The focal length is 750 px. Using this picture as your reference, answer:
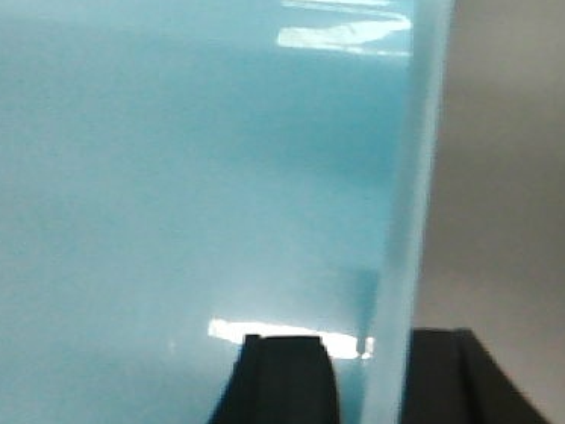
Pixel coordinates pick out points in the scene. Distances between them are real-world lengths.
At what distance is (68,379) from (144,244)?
0.04 meters

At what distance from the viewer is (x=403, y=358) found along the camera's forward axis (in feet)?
0.29

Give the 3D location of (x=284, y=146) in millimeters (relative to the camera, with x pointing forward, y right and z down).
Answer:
(204, 0, -18)

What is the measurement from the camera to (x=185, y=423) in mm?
210

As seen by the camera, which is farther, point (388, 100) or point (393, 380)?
point (388, 100)

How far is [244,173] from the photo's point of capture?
204 millimetres

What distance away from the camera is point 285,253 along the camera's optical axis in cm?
20.6

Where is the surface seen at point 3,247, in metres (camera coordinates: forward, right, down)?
(0.215, -0.076, 0.010)

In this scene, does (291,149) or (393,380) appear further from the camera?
(291,149)

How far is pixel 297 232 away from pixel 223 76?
4.8cm

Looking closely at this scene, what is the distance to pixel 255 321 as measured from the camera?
205 mm

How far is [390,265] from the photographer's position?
0.561 feet

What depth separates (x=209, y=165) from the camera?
20.8cm

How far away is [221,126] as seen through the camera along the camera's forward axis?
20.7 centimetres

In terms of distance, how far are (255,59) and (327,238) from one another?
0.05m

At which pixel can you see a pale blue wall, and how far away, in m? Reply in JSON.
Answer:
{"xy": [421, 146], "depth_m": 0.132}

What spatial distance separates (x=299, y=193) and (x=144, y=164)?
0.144 feet
